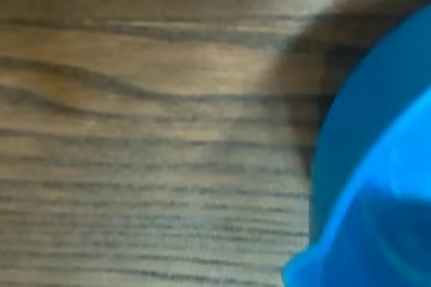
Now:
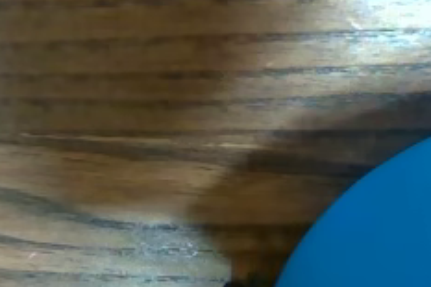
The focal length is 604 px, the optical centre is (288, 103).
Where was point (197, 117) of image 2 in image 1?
[219, 6]
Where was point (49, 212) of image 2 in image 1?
[105, 85]
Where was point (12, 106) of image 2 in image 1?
out of view
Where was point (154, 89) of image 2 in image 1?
out of view
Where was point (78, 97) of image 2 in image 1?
out of view
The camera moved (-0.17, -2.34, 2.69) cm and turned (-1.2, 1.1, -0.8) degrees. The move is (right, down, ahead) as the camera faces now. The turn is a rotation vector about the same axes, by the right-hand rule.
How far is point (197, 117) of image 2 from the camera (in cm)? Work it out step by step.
Match in image 1: (219, 6)
Lens distortion: small
Without the rotation = (219, 6) rotated by (1.2, -1.1, 0.8) degrees = (208, -8)
Parallax in y = -8 - 117 = -125 px
Pixels from centre = -8 - 103 = -111 px
Depth = (focal length * move down - pixels from centre * move ahead) / parallax = (604 * (-2.34) - (-111) * 2.69) / (-125) = (-1413.36 - (-298.59)) / (-125) = -1114.77 / (-125) = 8.9 cm
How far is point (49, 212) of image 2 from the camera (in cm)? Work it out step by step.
Match in image 1: (105, 85)
Lens distortion: small
Without the rotation = (105, 85) rotated by (1.2, -1.1, 0.8) degrees = (92, 70)
Parallax in y = 70 - 212 = -142 px
Pixels from centre = 70 - 103 = -33 px
Depth = (focal length * move down - pixels from centre * move ahead) / parallax = (604 * (-2.34) - (-33) * 2.69) / (-142) = (-1413.36 - (-88.77)) / (-142) = -1324.59 / (-142) = 9.3 cm
